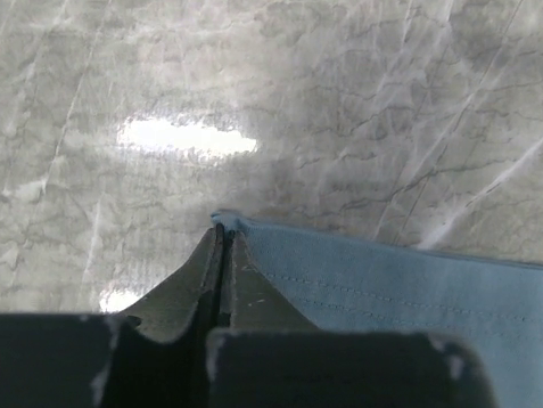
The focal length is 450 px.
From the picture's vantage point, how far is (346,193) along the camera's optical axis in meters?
0.15

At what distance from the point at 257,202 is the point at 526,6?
0.10 m

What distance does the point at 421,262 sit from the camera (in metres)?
0.15

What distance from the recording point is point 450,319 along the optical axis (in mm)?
156

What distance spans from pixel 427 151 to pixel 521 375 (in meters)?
0.08

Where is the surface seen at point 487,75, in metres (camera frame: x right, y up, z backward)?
(0.069, 0.041, -0.144)

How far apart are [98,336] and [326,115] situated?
124 mm

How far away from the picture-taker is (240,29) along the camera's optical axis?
0.14 metres

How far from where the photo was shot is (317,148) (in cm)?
14.9

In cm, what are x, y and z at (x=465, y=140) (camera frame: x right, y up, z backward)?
(6.3, 2.1, -14.7)

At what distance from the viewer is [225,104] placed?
0.15m

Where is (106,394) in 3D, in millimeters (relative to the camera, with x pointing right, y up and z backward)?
(-13, -15, -34)

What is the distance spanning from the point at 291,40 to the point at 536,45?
0.08m

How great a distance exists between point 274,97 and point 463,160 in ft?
0.21

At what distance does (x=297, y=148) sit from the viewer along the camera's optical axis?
0.488ft

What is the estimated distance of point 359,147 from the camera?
148 mm

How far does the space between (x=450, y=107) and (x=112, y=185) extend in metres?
0.12

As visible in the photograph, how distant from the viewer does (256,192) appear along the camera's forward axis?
0.497ft
